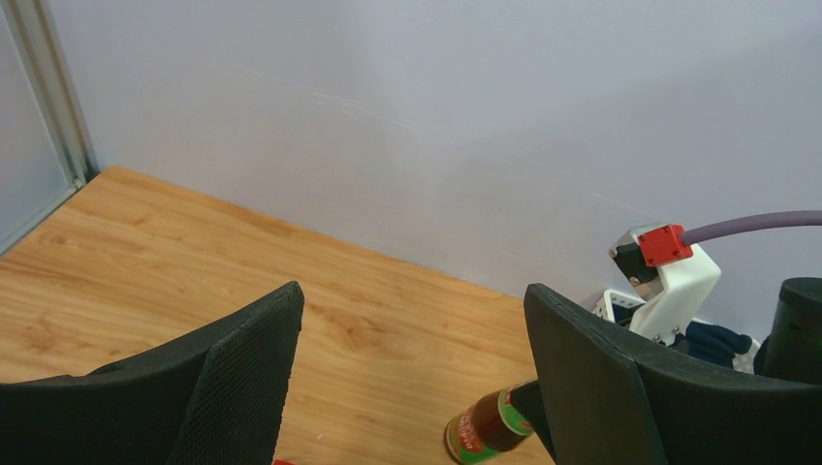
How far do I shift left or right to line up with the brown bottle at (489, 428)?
From here, 6 cm to the right.
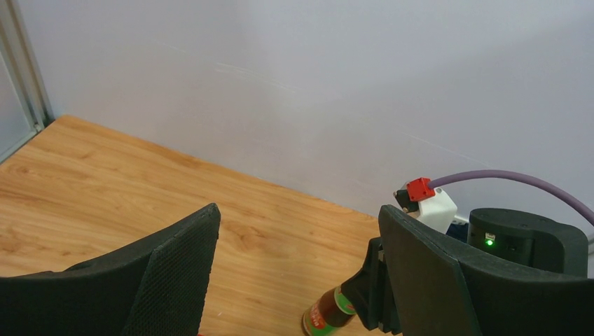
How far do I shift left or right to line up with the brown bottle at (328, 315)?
From here, 4 cm to the right.
